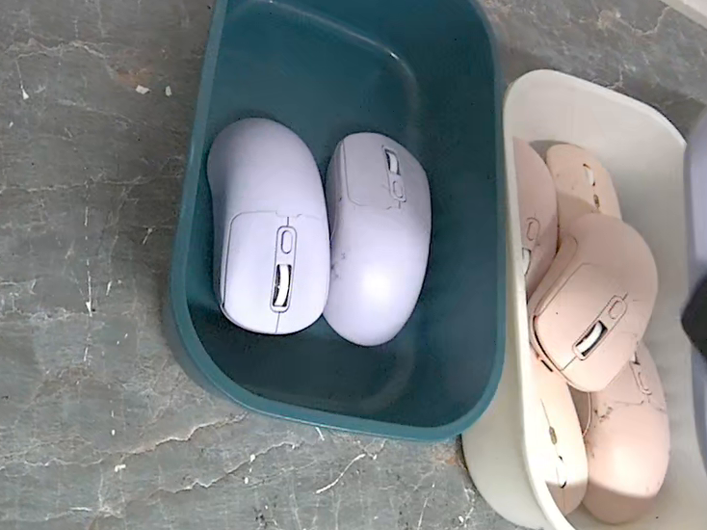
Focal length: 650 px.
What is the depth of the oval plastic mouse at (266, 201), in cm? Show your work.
Physical span ≈ 10.5 cm
Endpoints: (260, 118), (278, 333)
Span in pixels = √((278 − 260)² + (333 − 118)²) = 216 px
Distance from the camera = focal length × physical span ÷ span in pixels = 650 × 10.5 ÷ 216 = 31.6 cm
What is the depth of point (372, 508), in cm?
33.0
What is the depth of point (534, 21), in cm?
49.6
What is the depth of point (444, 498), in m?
0.347
